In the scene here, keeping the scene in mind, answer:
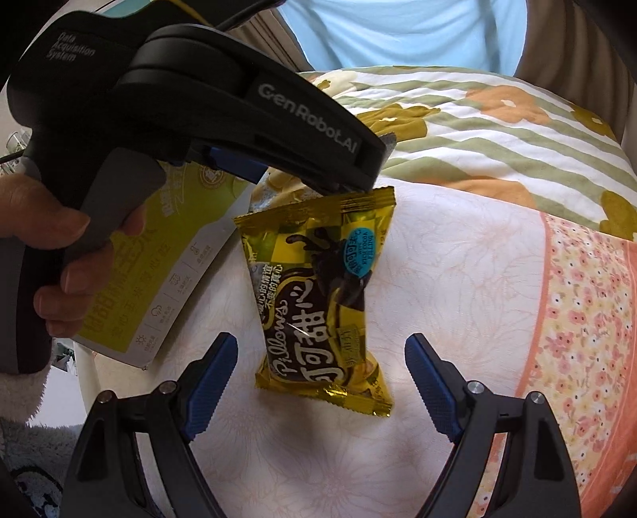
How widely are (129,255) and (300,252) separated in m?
0.141

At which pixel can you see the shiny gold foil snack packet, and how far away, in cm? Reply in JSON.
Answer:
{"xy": [318, 302], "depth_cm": 10.4}

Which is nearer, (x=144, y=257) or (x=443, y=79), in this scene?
(x=144, y=257)

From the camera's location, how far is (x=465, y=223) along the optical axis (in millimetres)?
153

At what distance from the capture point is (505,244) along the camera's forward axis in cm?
13.2

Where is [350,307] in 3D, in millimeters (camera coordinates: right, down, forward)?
(13, 15, 102)

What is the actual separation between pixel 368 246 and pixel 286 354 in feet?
0.214

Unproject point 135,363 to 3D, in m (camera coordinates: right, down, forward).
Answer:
(-0.175, 0.088, 0.170)

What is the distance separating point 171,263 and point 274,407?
14.1cm

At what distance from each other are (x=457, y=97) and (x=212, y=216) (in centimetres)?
78.3

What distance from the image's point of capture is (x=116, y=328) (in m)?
0.148

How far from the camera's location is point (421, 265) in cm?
15.1

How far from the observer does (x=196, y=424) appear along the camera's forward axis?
6.5 centimetres

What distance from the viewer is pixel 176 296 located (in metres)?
0.193

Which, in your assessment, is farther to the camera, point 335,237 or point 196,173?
point 196,173

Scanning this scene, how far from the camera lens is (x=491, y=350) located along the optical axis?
10.8 centimetres

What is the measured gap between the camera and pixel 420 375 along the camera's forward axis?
0.097 meters

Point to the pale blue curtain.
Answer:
[402, 34]

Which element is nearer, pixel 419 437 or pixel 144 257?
pixel 419 437
